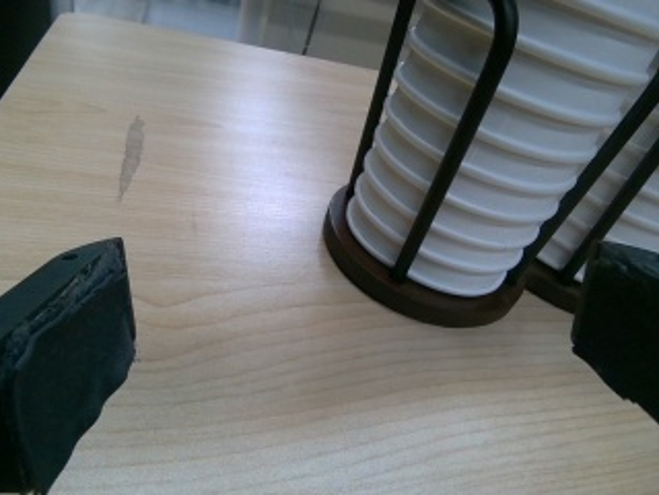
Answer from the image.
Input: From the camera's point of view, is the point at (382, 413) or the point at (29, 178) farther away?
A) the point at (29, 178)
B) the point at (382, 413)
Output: A)
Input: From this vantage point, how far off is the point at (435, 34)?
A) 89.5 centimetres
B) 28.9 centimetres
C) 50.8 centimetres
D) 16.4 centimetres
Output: D)
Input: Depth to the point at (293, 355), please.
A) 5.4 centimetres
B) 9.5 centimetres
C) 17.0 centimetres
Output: C)
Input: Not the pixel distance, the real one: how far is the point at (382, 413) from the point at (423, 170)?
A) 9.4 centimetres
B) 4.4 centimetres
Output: A)
